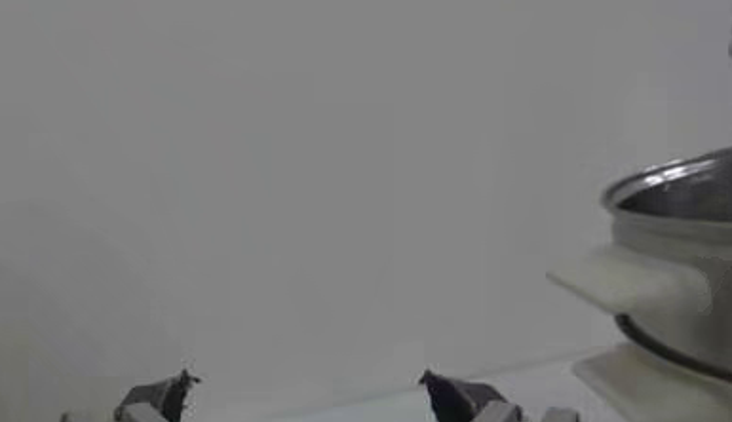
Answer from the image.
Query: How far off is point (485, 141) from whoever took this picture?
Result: 67.0 centimetres
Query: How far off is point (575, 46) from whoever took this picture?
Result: 66.4 centimetres
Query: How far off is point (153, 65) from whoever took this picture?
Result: 61.9 centimetres
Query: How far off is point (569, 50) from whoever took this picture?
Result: 66.4 centimetres
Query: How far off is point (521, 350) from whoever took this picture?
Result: 71.1 centimetres
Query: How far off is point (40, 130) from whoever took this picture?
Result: 61.6 centimetres
